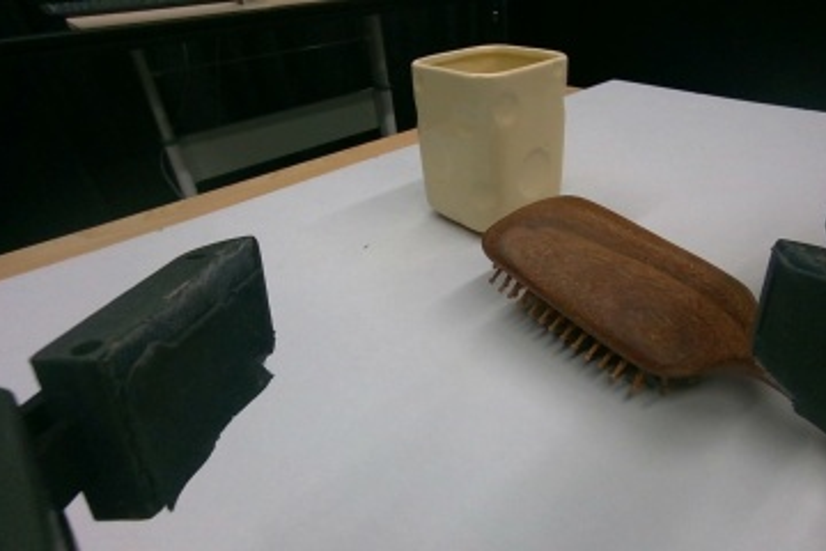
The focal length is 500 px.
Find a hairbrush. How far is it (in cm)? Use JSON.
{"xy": [648, 311], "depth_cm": 21.0}
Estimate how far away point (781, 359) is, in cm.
7.1
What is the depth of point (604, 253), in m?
0.24
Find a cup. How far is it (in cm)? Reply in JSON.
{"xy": [489, 88], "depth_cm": 28.5}
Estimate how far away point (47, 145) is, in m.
1.28
